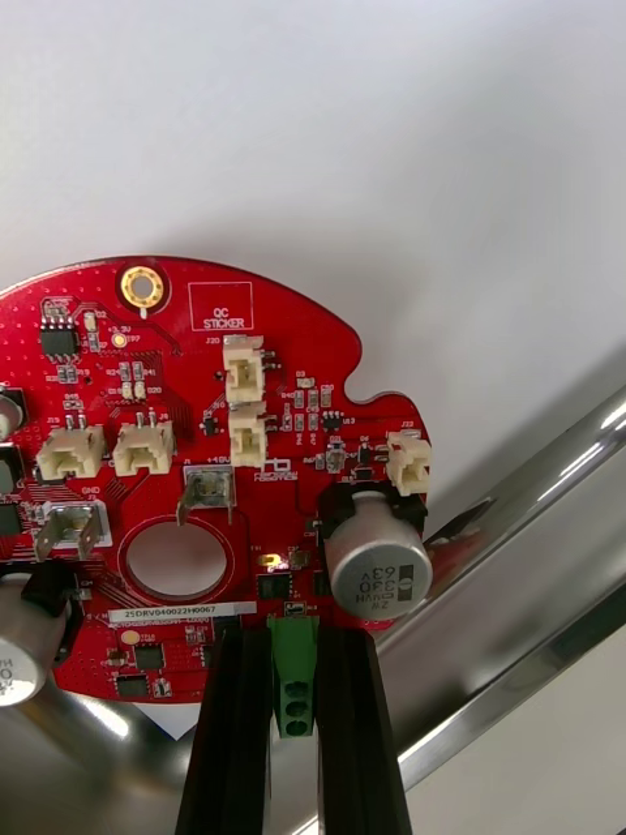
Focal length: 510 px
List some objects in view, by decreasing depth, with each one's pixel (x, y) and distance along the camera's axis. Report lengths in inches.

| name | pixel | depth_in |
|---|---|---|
| shiny metal part | [528, 579] | 4.6 |
| shiny metal part | [380, 568] | 3.6 |
| red circuit board | [110, 343] | 3.4 |

